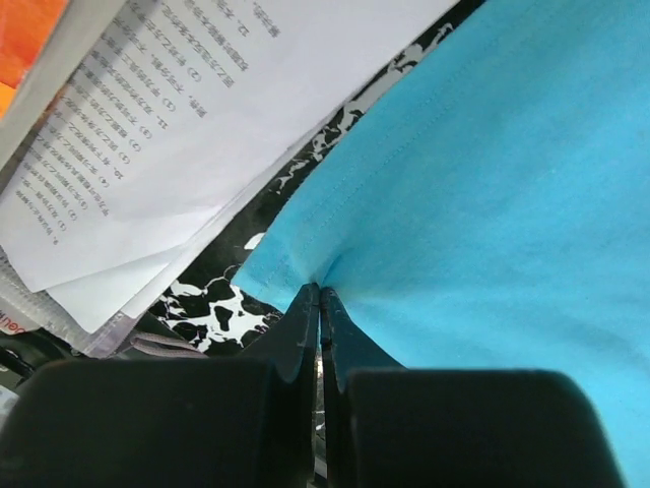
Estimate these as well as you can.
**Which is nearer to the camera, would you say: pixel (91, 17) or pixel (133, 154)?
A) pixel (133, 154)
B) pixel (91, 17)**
B

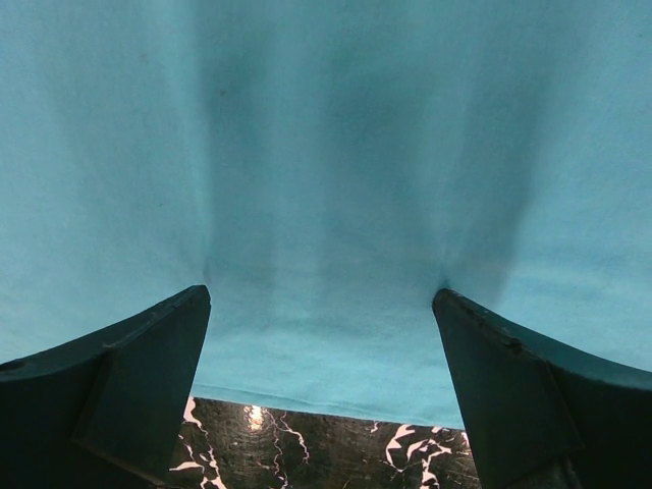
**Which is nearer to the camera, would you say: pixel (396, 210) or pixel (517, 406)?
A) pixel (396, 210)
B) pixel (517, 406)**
B

